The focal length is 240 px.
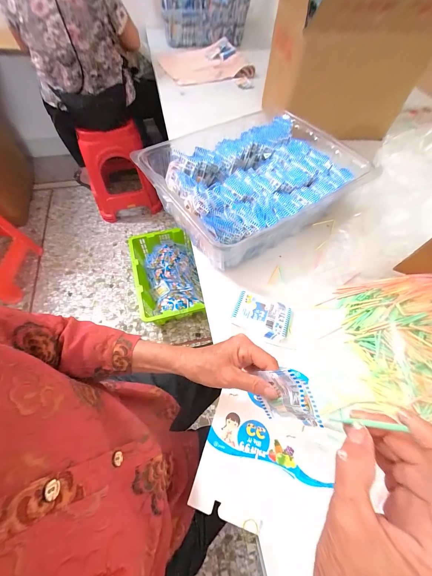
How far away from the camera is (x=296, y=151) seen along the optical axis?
0.611 metres

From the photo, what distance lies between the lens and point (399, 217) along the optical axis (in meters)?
0.542

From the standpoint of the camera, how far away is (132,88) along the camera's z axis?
93.7 centimetres

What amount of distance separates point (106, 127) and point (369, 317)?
124.2 centimetres

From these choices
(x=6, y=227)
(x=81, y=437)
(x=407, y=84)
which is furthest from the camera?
(x=6, y=227)

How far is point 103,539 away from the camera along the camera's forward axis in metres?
0.201

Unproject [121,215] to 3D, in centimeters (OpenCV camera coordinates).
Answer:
(-55.1, -42.4, 138.3)

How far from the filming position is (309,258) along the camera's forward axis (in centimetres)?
55.8

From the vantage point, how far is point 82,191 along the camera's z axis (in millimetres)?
1464

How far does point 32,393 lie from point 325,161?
70.5 centimetres

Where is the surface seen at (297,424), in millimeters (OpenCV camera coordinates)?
(133, 222, 386)

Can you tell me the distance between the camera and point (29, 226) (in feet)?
4.397

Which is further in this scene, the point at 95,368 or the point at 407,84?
the point at 407,84

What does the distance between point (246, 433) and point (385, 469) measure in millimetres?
232

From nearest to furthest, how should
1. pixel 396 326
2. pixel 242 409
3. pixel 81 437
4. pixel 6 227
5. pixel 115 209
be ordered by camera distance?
1. pixel 81 437
2. pixel 242 409
3. pixel 396 326
4. pixel 6 227
5. pixel 115 209

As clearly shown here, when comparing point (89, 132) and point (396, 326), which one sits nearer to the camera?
point (396, 326)

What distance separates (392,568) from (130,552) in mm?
214

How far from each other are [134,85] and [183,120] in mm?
226

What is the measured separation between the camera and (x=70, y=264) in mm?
1236

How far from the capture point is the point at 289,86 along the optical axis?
689mm

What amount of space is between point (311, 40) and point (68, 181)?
4.836ft

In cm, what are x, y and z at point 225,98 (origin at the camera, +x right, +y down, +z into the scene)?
(3.7, -70.7, 88.4)
